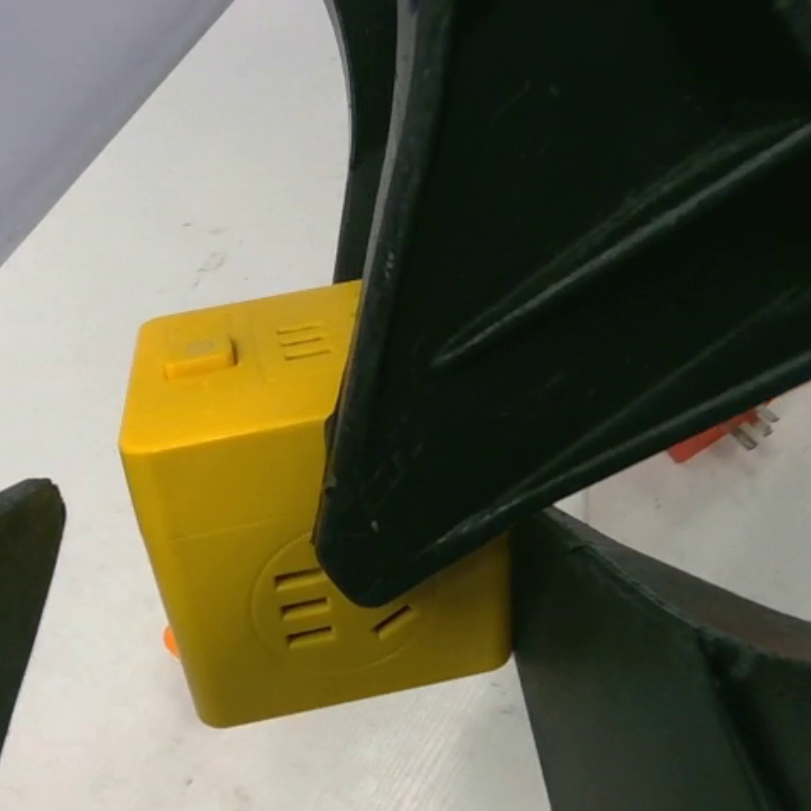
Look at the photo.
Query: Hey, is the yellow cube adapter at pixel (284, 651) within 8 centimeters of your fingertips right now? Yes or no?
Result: Yes.
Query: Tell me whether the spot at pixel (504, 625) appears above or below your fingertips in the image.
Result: Below.
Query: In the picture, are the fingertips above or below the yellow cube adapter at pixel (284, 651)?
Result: Above.
